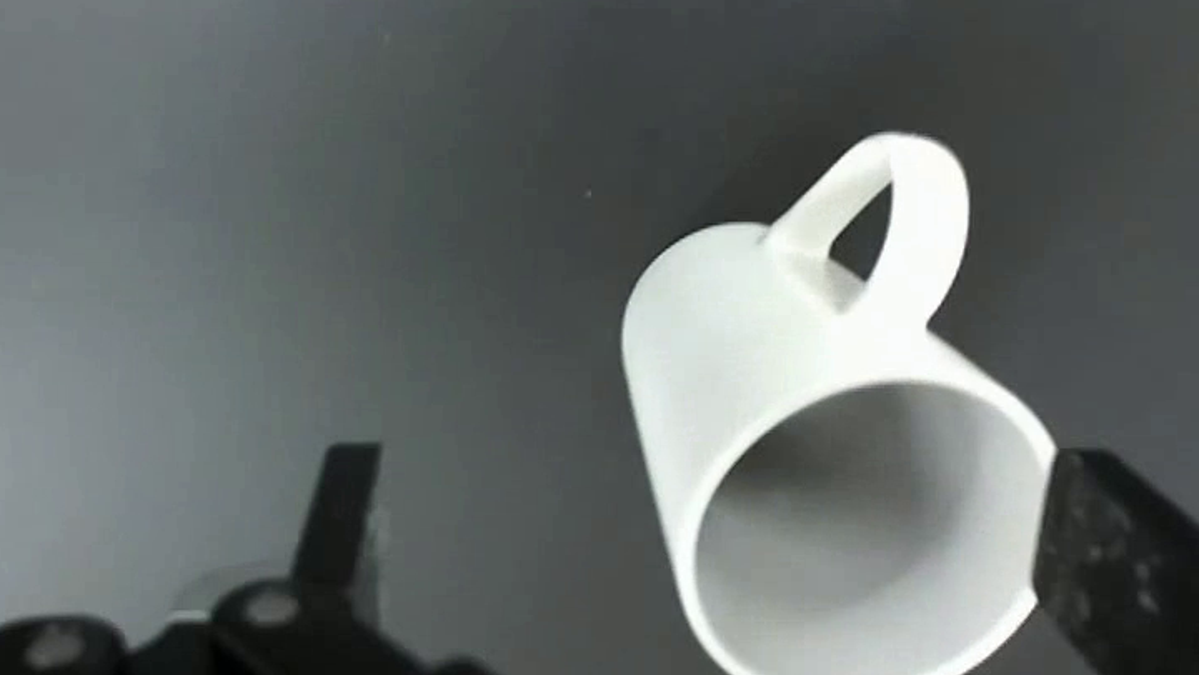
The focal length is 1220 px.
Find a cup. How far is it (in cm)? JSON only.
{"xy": [843, 452], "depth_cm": 34.6}
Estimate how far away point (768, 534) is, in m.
0.337
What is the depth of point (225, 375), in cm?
38.2
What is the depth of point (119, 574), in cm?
40.8
